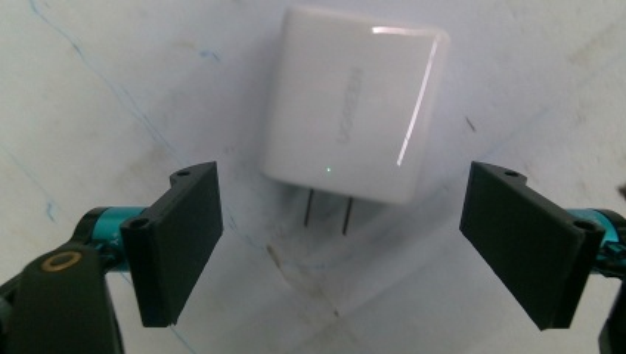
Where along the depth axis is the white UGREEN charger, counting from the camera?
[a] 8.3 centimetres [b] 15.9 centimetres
a
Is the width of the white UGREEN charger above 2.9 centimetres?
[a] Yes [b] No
a
